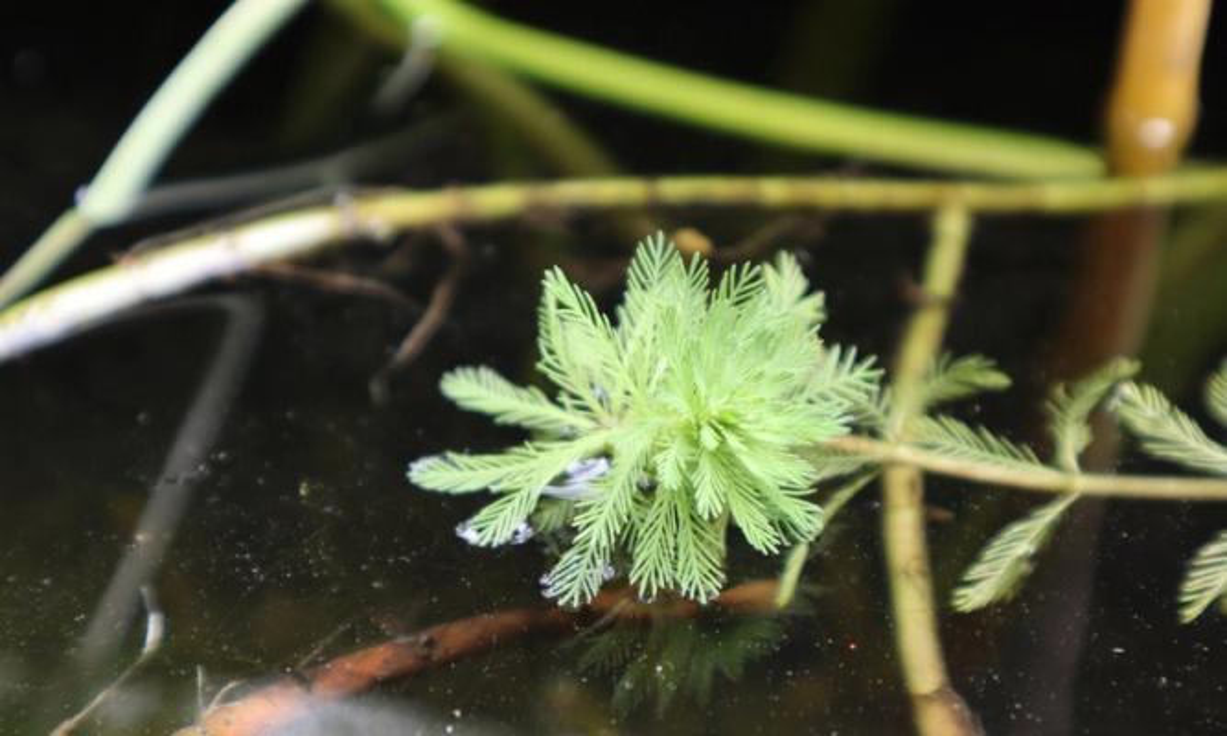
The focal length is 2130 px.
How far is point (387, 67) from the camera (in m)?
0.508
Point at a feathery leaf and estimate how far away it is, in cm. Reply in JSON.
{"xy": [510, 402], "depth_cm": 33.9}
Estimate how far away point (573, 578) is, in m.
0.322
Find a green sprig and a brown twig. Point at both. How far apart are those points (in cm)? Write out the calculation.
Green sprig: at (665, 424), depth ~ 31.5 cm
Brown twig: at (429, 315), depth ~ 40.5 cm
Difference in the image plane ~ 4.6 cm
Depth difference = 40.5 - 31.5 = 9.0 cm
Distance = sqrt(difference in the image plane**2 + depth difference**2) = sqrt(4.6**2 + 9.0**2) = 10.1 cm
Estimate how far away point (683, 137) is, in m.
0.480
